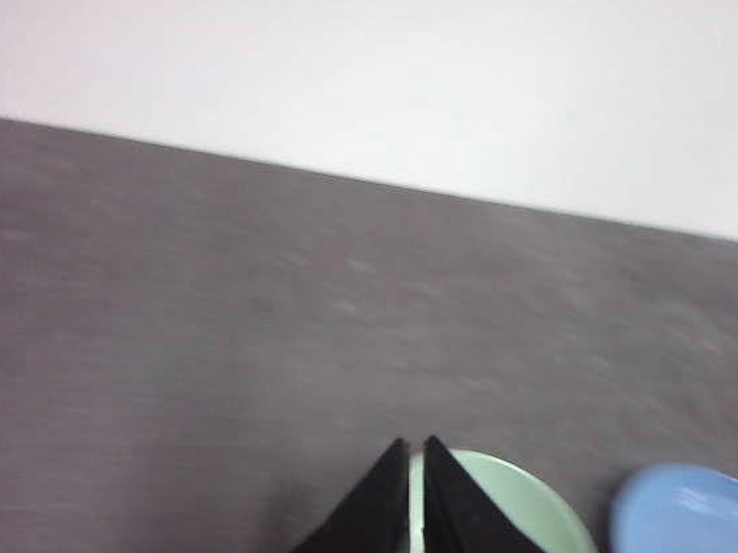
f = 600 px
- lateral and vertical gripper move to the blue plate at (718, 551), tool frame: Right: 0.224 m, down: 0.254 m.
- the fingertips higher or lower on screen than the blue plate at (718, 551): Higher.
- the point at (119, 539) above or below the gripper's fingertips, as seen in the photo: Below.
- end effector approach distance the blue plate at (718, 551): 0.254 m.
